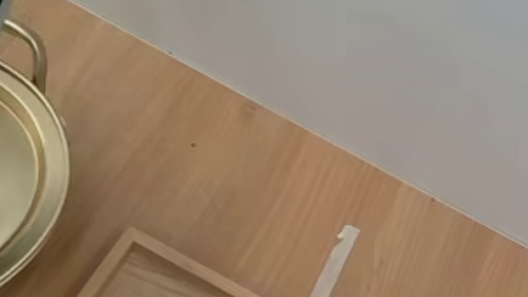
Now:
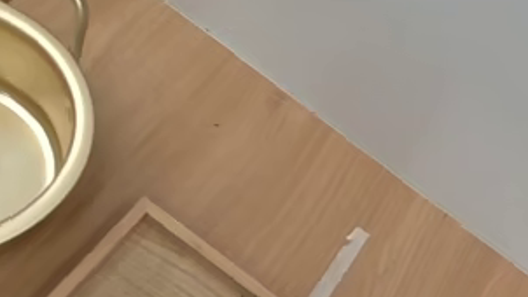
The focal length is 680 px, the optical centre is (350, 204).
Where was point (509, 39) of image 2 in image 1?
[462, 15]
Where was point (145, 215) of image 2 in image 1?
[133, 244]
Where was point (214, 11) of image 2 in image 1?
[172, 33]
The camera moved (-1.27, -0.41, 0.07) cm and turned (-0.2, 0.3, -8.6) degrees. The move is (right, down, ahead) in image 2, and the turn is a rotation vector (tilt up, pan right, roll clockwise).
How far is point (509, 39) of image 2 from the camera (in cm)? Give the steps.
Same point in image 1: (462, 15)
Lens distortion: small
Corrected for the turn = (462, 15) rotated by (0.2, -0.3, 8.6) degrees = (486, 31)
Shift in x = 486 − 509 = -23 px
Pixels from centre = 486 − 350 = 136 px
Depth = (focal length × move right − pixels from centre × move ahead) ÷ shift = (680 × (-1.27) − 136 × 0.07) ÷ (-23) = (-863.6 − 9.52) ÷ (-23) = -873.12 ÷ (-23) = 38.0 cm
